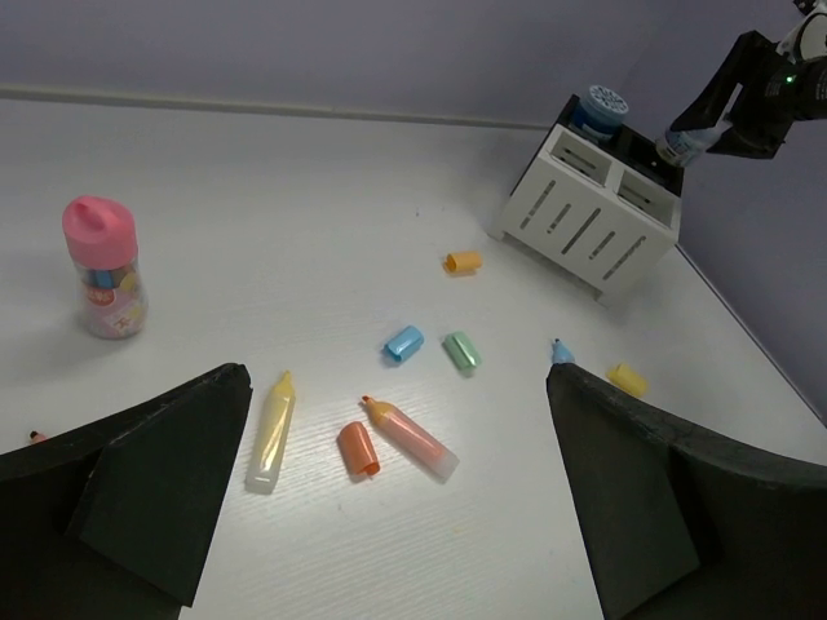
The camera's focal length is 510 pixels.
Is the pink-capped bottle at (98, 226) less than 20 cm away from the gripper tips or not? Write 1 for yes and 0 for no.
0
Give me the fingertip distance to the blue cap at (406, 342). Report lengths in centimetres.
~34.5 cm
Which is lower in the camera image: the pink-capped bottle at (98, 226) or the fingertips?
the fingertips
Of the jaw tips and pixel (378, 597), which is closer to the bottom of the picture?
pixel (378, 597)
